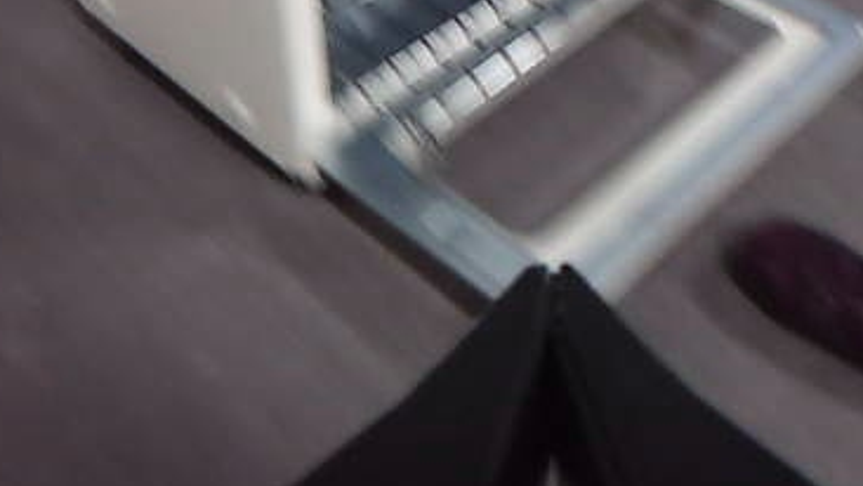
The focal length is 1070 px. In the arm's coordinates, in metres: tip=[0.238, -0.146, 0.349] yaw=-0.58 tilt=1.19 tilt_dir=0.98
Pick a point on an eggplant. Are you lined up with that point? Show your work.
Eggplant: at (809, 284)
Spot straight below the gripper: below the image
Gap right in the image ≈ 0.137 m
Gap up in the image ≈ 0.244 m
Image right, in the arm's axes = (cos(yaw), sin(yaw)) = (cos(-0.58), sin(-0.58)) = (0.836, -0.548)
Image up, in the arm's axes = (-sin(yaw), cos(yaw)) = (0.548, 0.836)
Move = gap right · image right + gap up · image up = 0.137 · (0.836, -0.548) + 0.244 · (0.548, 0.836) = (0.248, 0.129) m
Goal = tip + move = (0.238, -0.146) + (0.248, 0.129) = (0.486, -0.017) m
Length of the move = √(0.248² + 0.129²) = 0.280 m
Lined up (within 0.02 m)? 0.280 ≥ 0.02, so no
